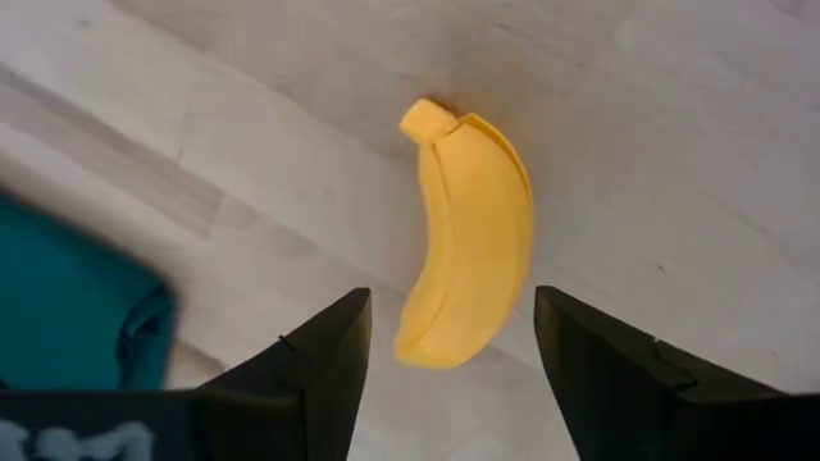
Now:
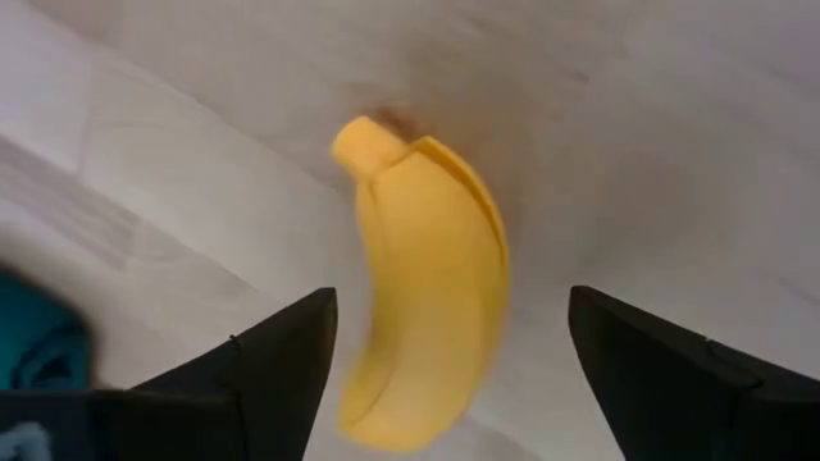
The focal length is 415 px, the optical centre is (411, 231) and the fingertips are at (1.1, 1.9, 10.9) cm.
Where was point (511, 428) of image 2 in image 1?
[532, 355]
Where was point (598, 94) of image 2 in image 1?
[597, 77]
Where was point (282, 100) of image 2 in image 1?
[353, 91]
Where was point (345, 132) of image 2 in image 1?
[412, 110]
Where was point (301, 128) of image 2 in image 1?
[368, 113]
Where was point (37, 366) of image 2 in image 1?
[138, 322]
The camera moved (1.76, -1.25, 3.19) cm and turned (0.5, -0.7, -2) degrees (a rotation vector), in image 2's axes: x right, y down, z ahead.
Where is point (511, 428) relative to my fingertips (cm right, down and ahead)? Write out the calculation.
Match in image 1: (532, 355)
Lens distortion: small
With the camera's turn undone = (532, 355) rotated by (-0.5, 0.7, 2) degrees = (533, 364)
Parallax in y = 364 − 428 = -64 px
Pixels from centre = 364 − 231 = 133 px
Depth = (focal length × move down − pixels from centre × move ahead) / parallax = (415 × (-1.25) − 133 × 3.19) / (-64) = (-518.75 − 424.27) / (-64) = -943.02 / (-64) = 14.7 cm
Right of the camera = (x − centre x) × depth / focal length = (511 − 411) × 14.7 / 415 = 3.5 cm
Down from the camera = (y − centre y) × depth / focal length = (428 − 231) × 14.7 / 415 = 7.0 cm
From the fingertips = (right, down, depth) − fingertips = (3.5, 7.0, 14.7) − (1.1, 1.9, 10.9) = (2.4, 5.1, 3.8) cm
Is that point where the fingertips would close? no
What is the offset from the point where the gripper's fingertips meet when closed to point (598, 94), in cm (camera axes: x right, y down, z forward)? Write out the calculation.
Match in image 1: (597, 77)
Lens distortion: small
With the camera's turn undone = (597, 77) rotated by (-0.5, 0.7, 2) degrees = (608, 87)
Parallax in x = 608 − 598 = 10 px
Pixels from centre = 608 − 411 = 197 px
Depth = (focal length × move right − pixels from centre × move ahead) / parallax = (415 × 1.76 − 197 × 3.19) / 10 = (730.4 − 628.43) / 10 = 101.97 / 10 = 10.2 cm
Right of the camera = (x − centre x) × depth / focal length = (598 − 411) × 10.2 / 415 = 4.6 cm
Down from the camera = (y − centre y) × depth / focal length = (94 − 231) × 10.2 / 415 = -3.4 cm
From the fingertips = (right, down, depth) − fingertips = (4.6, -3.4, 10.2) − (1.1, 1.9, 10.9) = (3.5, -5.3, -0.7) cm
Is that point where the fingertips would close? no
